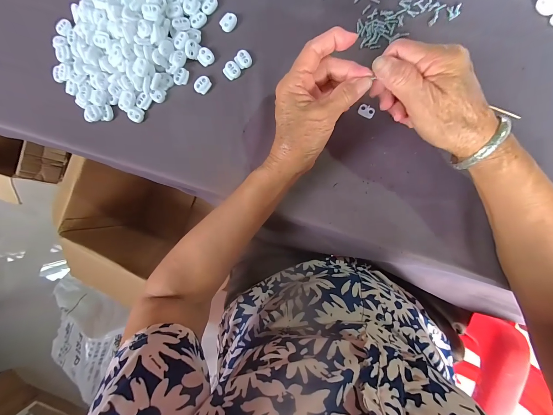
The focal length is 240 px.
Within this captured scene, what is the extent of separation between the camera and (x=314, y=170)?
292mm

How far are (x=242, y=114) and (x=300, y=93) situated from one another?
10.5cm

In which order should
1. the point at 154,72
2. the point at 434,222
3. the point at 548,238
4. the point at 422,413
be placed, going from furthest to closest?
the point at 154,72, the point at 434,222, the point at 548,238, the point at 422,413

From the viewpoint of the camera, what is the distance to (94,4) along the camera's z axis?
306 mm

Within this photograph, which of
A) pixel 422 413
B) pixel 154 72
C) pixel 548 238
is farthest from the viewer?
pixel 154 72

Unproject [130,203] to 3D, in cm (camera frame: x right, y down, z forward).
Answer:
(-49.5, -1.4, 80.8)

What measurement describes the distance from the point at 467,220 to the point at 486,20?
229mm

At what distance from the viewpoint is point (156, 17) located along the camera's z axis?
0.297 metres

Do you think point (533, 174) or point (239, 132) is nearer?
point (533, 174)

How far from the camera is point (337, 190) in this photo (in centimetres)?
29.3

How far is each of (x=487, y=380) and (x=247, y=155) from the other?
425 mm

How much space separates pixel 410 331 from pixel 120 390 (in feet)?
0.977

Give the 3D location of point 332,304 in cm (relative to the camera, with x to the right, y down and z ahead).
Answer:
(6.9, 11.8, 29.2)

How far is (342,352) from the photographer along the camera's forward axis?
0.713 feet

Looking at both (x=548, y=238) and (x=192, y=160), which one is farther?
(x=192, y=160)

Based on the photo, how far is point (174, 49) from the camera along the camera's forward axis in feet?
1.004

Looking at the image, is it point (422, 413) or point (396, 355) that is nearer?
point (422, 413)

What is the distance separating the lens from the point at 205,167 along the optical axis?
32.0cm

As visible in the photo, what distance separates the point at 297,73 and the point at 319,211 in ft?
0.501

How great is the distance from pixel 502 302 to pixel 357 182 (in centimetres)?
25.3

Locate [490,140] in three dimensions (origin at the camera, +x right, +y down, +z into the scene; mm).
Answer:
(178, -56, 198)

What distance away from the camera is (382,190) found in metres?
0.284

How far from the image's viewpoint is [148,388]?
0.181m
